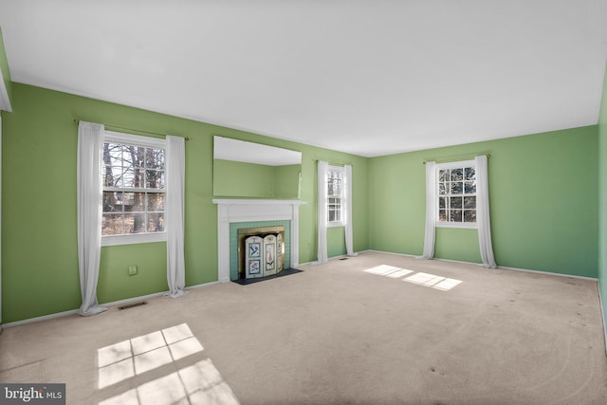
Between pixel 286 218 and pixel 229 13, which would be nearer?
pixel 229 13

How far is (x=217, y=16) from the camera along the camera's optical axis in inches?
77.3

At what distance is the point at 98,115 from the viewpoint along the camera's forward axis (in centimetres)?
349

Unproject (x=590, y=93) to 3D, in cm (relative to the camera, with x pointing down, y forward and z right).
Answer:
(-126, 334, 332)

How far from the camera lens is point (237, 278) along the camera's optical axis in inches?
189

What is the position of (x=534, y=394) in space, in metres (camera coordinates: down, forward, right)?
(1.25, 1.88, 1.50)

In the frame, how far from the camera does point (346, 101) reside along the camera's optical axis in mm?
3580

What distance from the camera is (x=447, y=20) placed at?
6.58 feet

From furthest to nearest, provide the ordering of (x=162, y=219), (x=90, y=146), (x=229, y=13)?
(x=162, y=219) > (x=90, y=146) > (x=229, y=13)

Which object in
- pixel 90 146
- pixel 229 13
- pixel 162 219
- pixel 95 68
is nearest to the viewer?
pixel 229 13

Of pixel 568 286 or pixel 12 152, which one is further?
pixel 568 286

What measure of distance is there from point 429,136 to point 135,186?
4.91 metres

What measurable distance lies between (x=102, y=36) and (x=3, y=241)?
92.9 inches

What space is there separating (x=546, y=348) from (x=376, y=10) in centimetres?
303

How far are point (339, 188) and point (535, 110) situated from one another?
12.7ft

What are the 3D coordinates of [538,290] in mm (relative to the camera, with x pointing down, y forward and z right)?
(1256, 4109, 3344)

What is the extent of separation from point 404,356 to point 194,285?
3.14 metres

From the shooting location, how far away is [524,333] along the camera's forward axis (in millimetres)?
2766

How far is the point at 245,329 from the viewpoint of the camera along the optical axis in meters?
2.88

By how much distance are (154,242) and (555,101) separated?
18.0 ft

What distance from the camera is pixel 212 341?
2623 mm

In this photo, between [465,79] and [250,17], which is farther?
[465,79]

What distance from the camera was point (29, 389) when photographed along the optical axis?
197 centimetres
